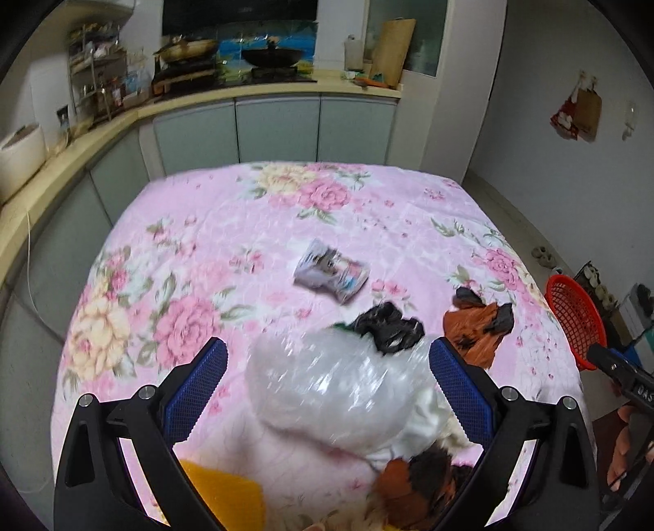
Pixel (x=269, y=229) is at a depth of 31.9 centimeters.
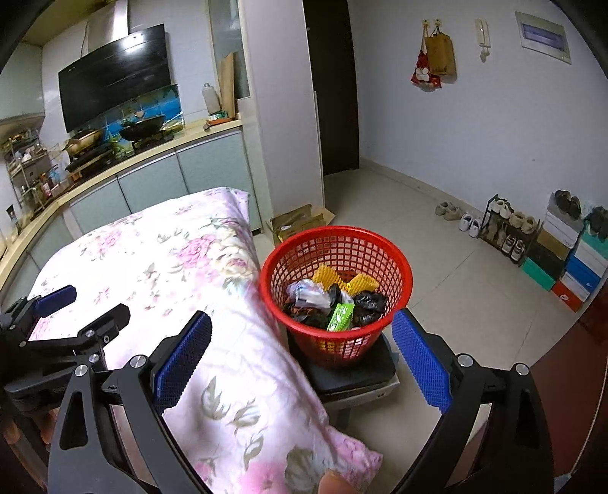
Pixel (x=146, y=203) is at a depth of 108.4 centimeters.
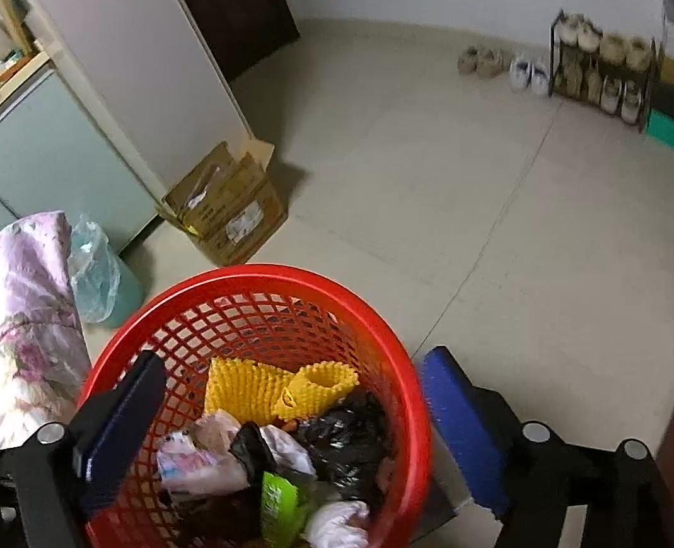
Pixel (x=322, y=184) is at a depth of 123.6 centimeters.
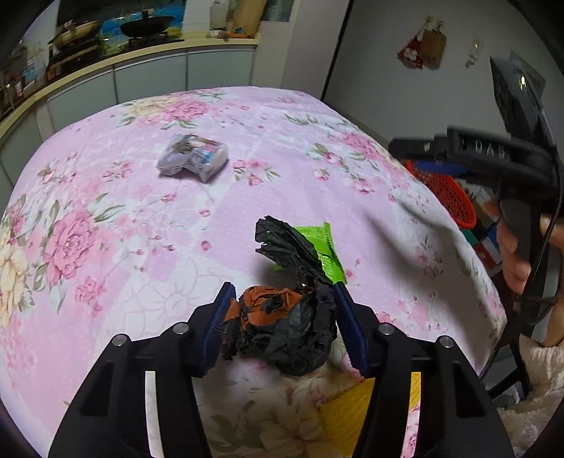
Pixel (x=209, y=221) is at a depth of 18.1 centimeters.
